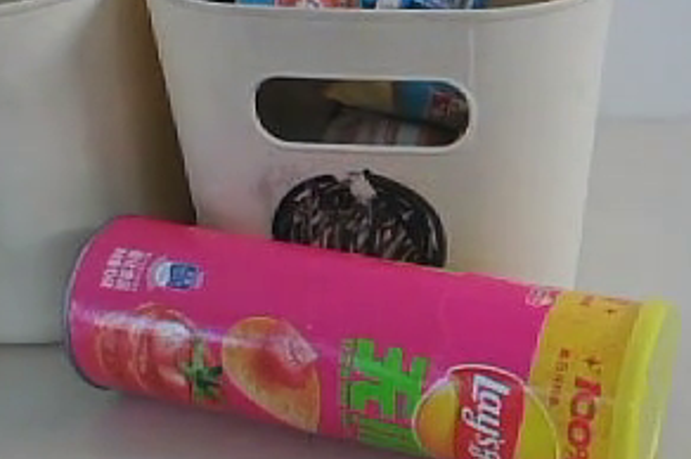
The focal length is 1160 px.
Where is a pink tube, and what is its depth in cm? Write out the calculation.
Pixel: (365, 358)
Opposite edges: (65, 313), (663, 409)
Size in the image = sqrt((663 - 65)**2 + (409 - 313)**2) = 606 px
Physical size ~ 21.3 cm
Distance = focal length * physical size / size in the image = 1160 * 21.3 / 606 = 40.8 cm
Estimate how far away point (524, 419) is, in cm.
37.0
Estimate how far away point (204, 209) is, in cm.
45.7
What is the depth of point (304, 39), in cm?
39.1
